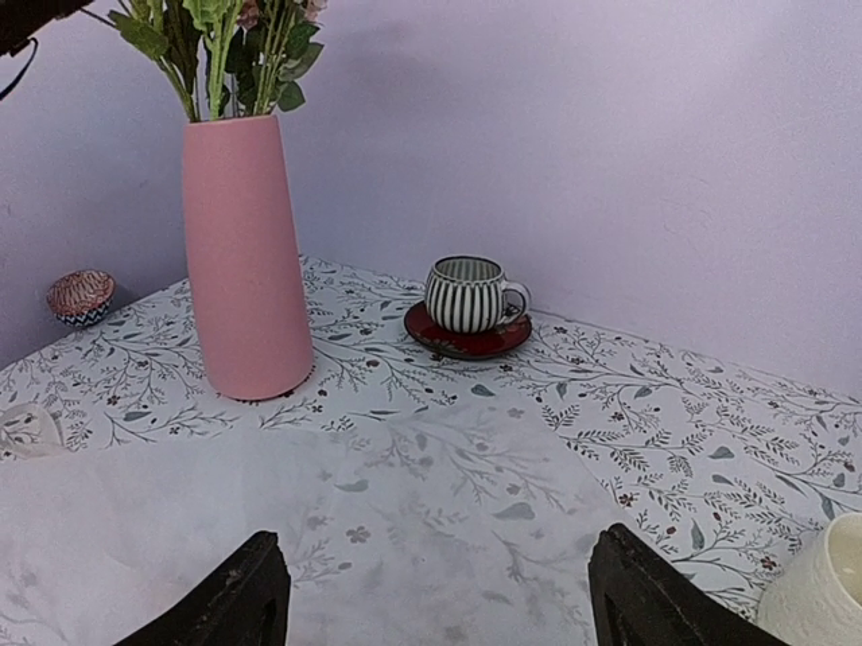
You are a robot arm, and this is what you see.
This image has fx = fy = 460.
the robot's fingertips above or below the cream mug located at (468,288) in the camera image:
below
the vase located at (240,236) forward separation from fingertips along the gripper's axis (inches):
11.7
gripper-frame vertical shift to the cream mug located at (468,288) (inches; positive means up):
-3.9
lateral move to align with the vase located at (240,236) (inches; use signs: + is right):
-6.5
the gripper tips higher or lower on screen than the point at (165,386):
lower
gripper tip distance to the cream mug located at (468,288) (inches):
17.1
